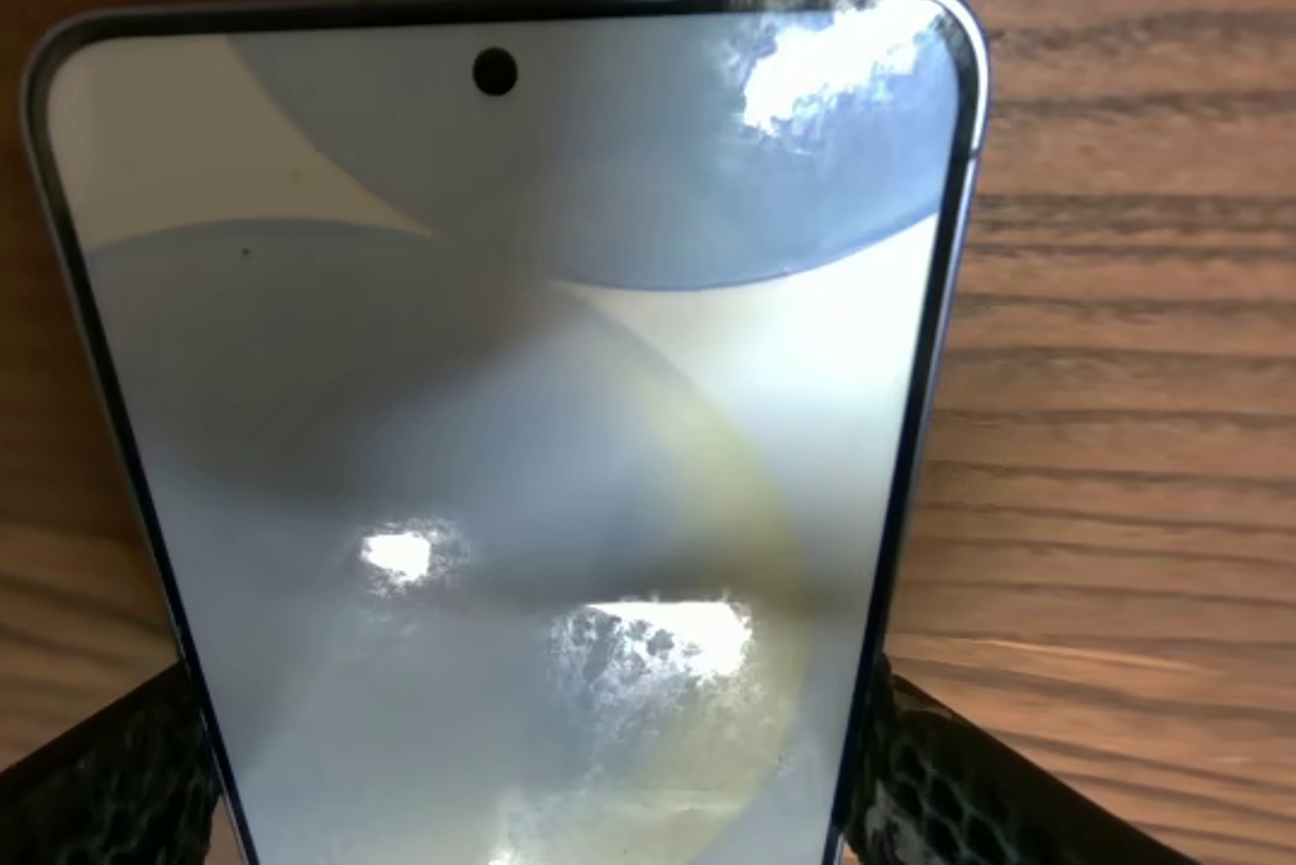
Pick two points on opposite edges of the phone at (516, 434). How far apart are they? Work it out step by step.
Real size ≈ 7.5 cm
Opposite edges: (120, 438), (922, 430)
Size in pixels = √((922 − 120)² + (438 − 430)²) = 802 px
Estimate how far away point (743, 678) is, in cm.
8.5
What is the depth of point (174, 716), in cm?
8.2
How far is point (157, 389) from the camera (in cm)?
7.1
